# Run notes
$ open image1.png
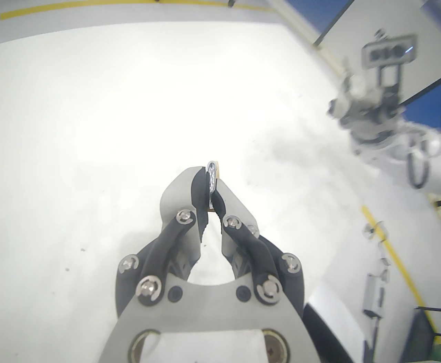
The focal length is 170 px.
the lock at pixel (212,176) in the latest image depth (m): 0.127
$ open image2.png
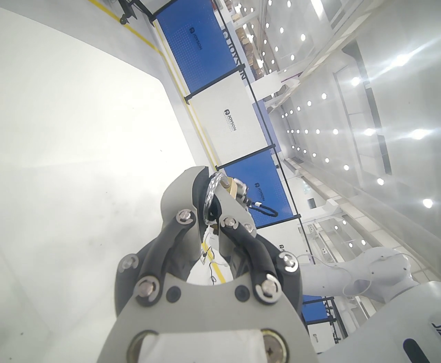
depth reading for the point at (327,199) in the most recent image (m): 5.942
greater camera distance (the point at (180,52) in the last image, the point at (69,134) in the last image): point at (180,52) in the last image
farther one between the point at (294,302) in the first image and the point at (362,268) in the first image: point at (362,268) in the first image
